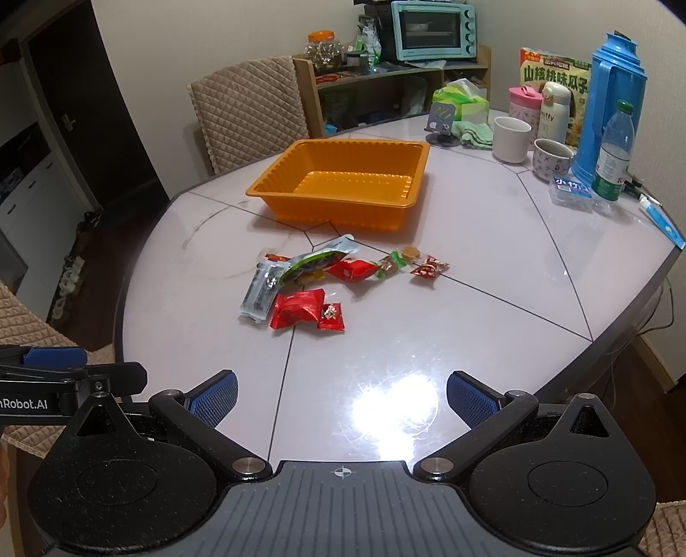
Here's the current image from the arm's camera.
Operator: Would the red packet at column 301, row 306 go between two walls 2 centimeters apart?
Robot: nope
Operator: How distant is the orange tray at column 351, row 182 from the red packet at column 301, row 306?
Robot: 32.2 centimeters
